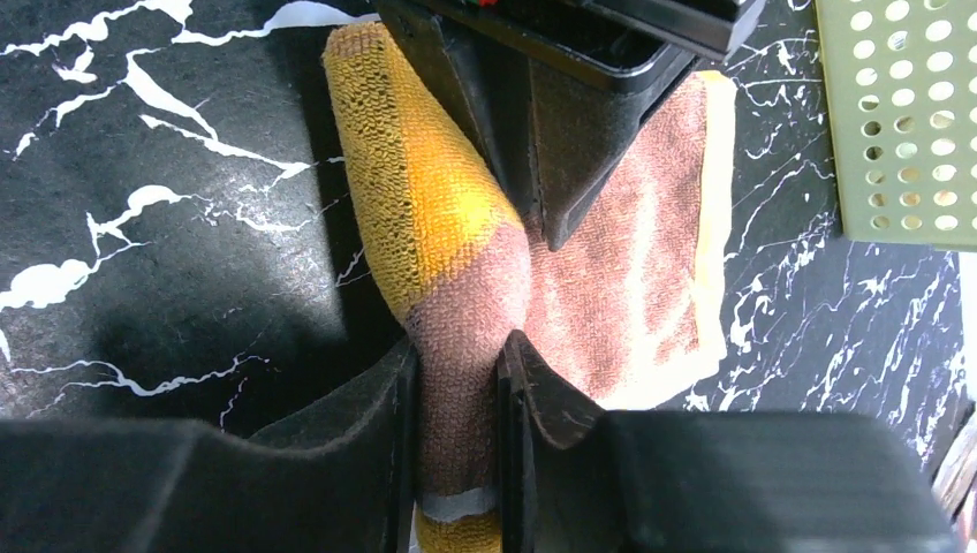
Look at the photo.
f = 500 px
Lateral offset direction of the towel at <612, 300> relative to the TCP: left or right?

Right.

